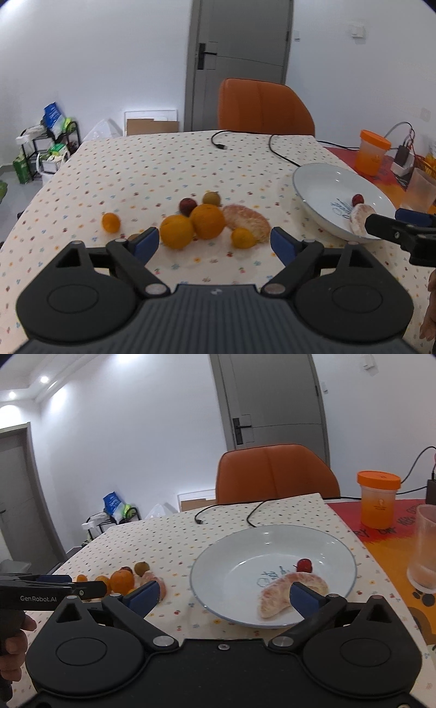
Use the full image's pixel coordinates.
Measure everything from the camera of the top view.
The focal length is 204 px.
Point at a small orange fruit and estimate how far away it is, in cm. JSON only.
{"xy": [242, 237], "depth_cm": 22.1}
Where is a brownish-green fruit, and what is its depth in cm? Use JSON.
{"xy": [212, 198], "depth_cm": 27.7}
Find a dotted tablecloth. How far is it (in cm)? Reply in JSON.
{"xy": [135, 169], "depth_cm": 36.2}
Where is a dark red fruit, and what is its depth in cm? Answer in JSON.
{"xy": [188, 205], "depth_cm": 26.3}
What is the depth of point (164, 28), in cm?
124.5
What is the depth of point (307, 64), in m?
1.280
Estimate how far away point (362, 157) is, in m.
0.454
